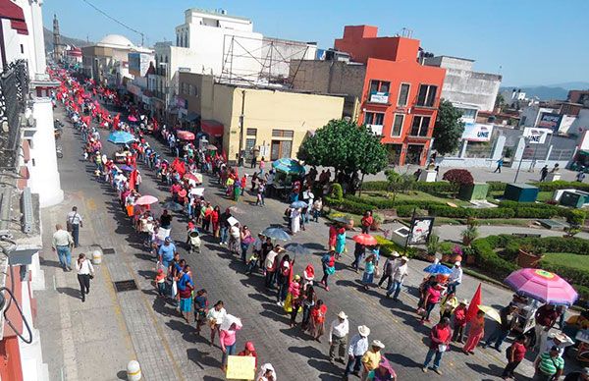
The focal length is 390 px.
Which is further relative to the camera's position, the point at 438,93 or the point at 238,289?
the point at 438,93

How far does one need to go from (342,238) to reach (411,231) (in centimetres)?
352

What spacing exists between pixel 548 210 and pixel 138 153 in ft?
99.0

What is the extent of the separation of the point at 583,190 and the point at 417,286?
29.9 m

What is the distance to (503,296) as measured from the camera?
15727 mm

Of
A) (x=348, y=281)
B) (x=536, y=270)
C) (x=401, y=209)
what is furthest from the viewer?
(x=401, y=209)

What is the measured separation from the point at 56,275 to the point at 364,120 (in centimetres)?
2985

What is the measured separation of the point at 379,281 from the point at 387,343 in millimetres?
3661

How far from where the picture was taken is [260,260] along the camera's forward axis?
14.9 metres

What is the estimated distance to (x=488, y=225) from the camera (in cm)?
2467

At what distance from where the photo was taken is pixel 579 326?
11938mm

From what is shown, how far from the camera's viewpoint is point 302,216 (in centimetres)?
2058

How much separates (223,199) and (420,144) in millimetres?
25213

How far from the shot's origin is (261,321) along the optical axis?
40.1ft

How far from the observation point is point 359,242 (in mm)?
15227

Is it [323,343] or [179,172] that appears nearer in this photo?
[323,343]

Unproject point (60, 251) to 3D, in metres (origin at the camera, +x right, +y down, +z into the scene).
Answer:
(-8.07, 2.11, 13.45)

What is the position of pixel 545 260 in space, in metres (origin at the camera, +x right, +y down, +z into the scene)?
(11.96, 3.35, 18.61)

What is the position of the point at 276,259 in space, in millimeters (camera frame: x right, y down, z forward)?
(-626, 2384, 13445)

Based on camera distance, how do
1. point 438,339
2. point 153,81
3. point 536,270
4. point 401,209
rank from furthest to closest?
point 153,81 > point 401,209 > point 536,270 > point 438,339

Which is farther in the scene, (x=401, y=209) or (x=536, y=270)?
(x=401, y=209)

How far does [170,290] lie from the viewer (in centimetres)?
1283

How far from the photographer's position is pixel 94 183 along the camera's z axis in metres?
23.9
